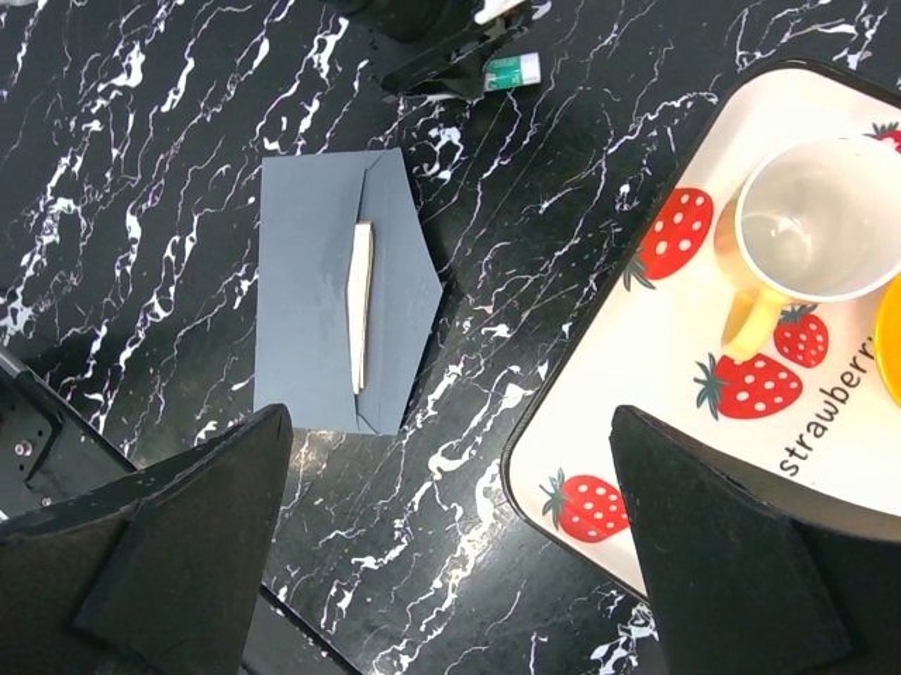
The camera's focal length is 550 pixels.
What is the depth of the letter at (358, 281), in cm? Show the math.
True size ≈ 12.6 cm
Edge pixels: (352, 384), (363, 221)
Size in the image = √((363 - 352)² + (384 - 221)²) = 163 px
Depth = focal length · true size / size in the image = 550 · 12.6 / 163 = 42.5 cm
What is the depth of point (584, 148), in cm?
39.0
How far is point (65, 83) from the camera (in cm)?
50.4
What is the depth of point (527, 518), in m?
0.39
